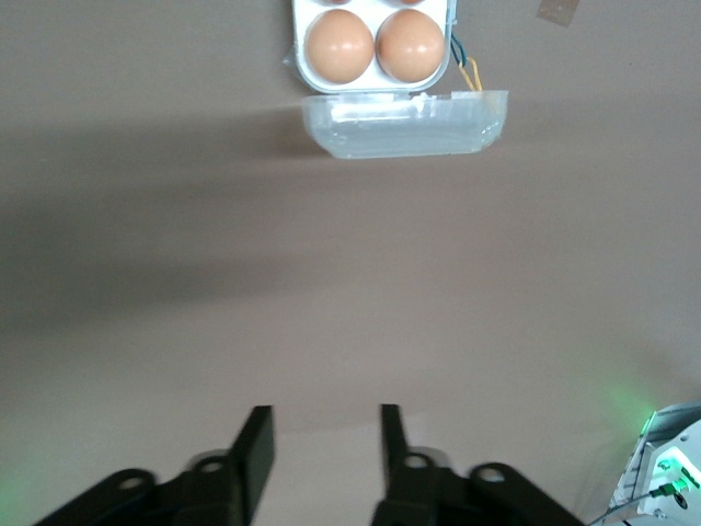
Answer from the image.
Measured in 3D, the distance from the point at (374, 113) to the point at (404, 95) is 95 mm.
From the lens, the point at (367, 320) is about 412 mm away.
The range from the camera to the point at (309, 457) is 488 mm.
